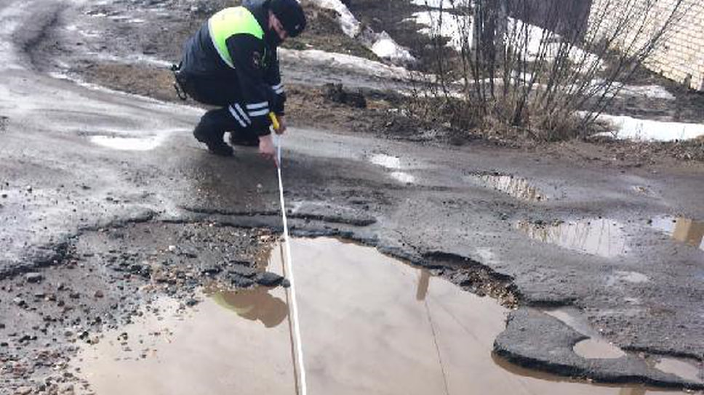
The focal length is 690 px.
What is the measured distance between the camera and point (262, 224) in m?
4.70

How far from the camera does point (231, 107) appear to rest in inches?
220

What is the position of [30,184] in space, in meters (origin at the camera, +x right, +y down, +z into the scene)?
(-2.28, -0.10, 4.86)

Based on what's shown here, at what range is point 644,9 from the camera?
877 centimetres

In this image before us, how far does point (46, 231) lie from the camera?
4.22 metres

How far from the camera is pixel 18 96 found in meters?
7.04

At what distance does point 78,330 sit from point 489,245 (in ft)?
8.82

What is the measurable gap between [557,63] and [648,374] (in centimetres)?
527

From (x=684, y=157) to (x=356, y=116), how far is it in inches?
144

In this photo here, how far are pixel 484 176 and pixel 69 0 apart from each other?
10897 mm

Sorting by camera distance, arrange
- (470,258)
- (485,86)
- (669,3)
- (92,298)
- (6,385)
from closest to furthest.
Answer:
1. (6,385)
2. (92,298)
3. (470,258)
4. (485,86)
5. (669,3)

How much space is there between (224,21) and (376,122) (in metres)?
2.71

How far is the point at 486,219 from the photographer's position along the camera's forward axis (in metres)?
5.20

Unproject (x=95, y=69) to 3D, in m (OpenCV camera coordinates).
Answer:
(-3.28, -1.64, 8.77)

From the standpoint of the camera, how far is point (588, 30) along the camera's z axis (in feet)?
30.4

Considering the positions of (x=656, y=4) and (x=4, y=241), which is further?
(x=656, y=4)

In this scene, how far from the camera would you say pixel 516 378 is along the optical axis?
11.5 feet

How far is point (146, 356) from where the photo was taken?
3316 millimetres

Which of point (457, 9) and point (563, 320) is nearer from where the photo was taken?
point (563, 320)

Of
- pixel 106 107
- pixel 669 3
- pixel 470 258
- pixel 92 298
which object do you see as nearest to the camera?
pixel 92 298

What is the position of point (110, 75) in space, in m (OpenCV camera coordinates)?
(-3.00, -1.52, 8.53)

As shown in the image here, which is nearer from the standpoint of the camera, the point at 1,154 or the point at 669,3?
the point at 1,154

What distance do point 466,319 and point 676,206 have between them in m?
2.98
